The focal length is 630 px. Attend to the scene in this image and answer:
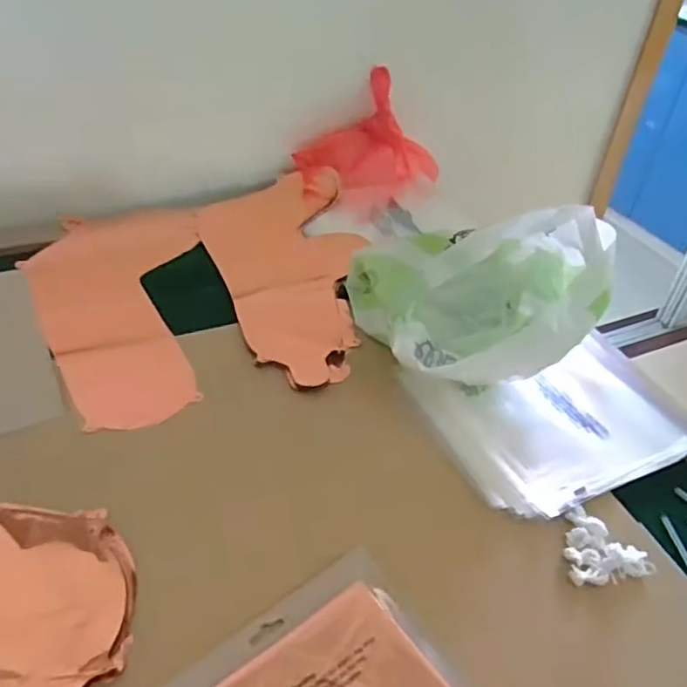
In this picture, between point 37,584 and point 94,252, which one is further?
point 94,252

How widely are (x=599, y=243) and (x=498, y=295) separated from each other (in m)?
0.160

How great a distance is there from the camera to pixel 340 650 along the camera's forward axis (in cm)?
45.4

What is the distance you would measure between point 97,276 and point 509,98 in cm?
101.0

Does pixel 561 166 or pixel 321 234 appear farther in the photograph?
pixel 561 166

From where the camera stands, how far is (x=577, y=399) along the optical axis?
2.211 feet

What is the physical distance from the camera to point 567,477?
594 millimetres

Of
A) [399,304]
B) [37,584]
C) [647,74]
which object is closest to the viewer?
[37,584]

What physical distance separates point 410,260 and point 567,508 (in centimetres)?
28.9

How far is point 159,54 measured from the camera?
86.5 cm

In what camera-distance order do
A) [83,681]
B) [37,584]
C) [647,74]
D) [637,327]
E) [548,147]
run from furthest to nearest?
[637,327], [548,147], [647,74], [37,584], [83,681]

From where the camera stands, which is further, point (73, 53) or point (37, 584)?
point (73, 53)

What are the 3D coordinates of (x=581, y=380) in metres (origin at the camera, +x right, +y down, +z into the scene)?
(0.263, 0.041, 0.693)

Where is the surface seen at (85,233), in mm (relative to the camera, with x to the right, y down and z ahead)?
(-352, -151, 860)

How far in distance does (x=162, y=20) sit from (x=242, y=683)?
0.811 m

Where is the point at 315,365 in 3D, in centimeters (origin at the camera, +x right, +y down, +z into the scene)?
(-3.1, 2.4, 68.1)

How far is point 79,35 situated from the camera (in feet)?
2.677

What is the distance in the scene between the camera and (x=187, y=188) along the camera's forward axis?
0.934 m

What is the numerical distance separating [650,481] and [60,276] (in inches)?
28.05

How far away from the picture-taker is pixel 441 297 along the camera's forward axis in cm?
83.3

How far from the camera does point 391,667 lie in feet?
1.456

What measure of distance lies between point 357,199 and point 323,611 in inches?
24.64

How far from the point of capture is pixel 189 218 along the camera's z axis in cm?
92.2
